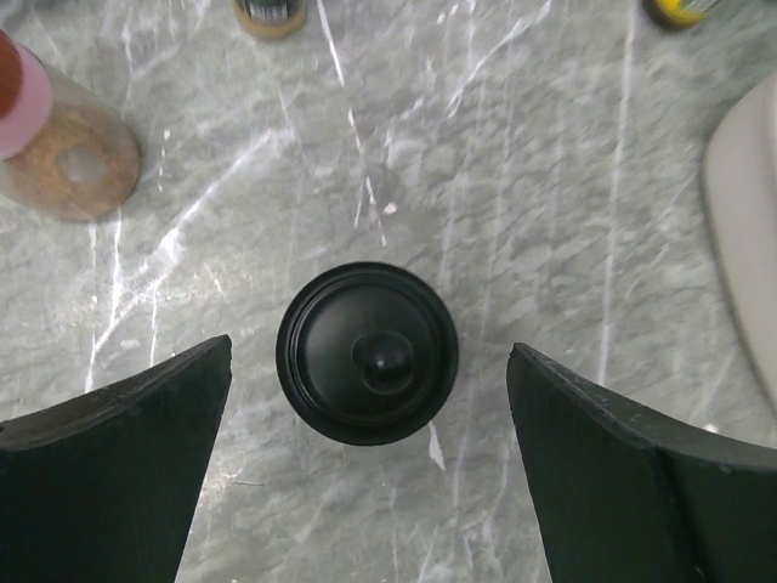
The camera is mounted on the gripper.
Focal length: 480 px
Question: Do you know how wide the black round bottle cap is in centimeters? Tell me briefly.
Answer: 6.0 cm

Question: Say the depth of the black round bottle cap. [centimeters] Tell me briefly.
Answer: Depth: 12.3 cm.

